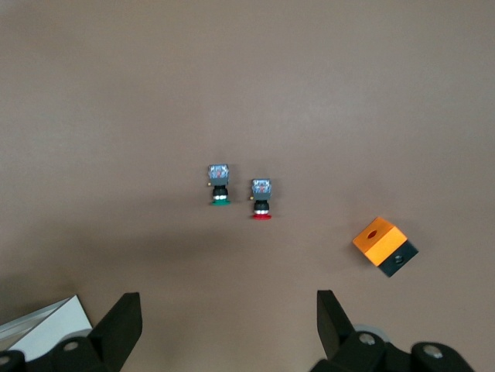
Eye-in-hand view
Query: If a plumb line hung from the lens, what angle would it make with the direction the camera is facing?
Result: 9 deg.
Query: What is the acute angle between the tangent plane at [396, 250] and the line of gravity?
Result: 84 deg.
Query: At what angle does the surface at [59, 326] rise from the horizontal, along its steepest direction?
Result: 87 deg.
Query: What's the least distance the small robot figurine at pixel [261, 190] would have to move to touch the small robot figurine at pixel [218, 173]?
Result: 0.04 m.
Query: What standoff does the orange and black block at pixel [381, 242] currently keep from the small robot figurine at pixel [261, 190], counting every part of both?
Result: 0.16 m.
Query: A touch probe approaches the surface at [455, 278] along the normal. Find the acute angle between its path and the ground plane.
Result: 90 deg.
